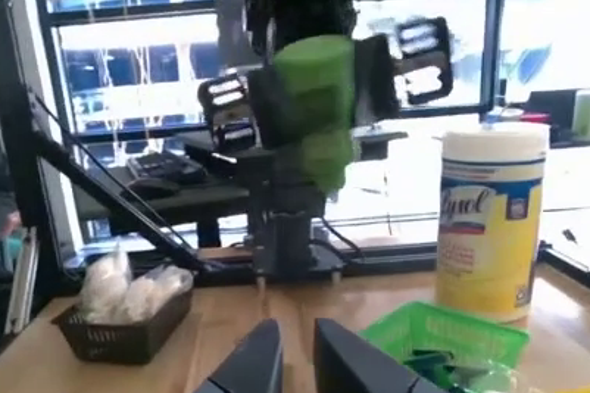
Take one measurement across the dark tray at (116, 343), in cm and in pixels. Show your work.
Real size: about 12.2 cm
Opposite edges: (66, 340), (177, 326)
Size in the image = sqrt((177 - 66)^2 + (340 - 326)^2) = 112 px
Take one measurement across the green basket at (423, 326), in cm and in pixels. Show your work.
Real size: about 13.3 cm
Opposite edges: (365, 329), (528, 338)
Size in the image = sqrt((528 - 365)^2 + (338 - 329)^2) = 163 px
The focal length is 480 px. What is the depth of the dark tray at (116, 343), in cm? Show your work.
Distance from the camera = focal length * real size / size in the image = 480 * 12.2 / 112 = 52.3 cm
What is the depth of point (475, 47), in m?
3.288
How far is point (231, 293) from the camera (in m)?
0.677
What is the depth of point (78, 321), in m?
0.505
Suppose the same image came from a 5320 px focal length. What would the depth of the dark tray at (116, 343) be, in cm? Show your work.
Distance from the camera = focal length * real size / size in the image = 5320 * 12.2 / 112 = 579.5 cm
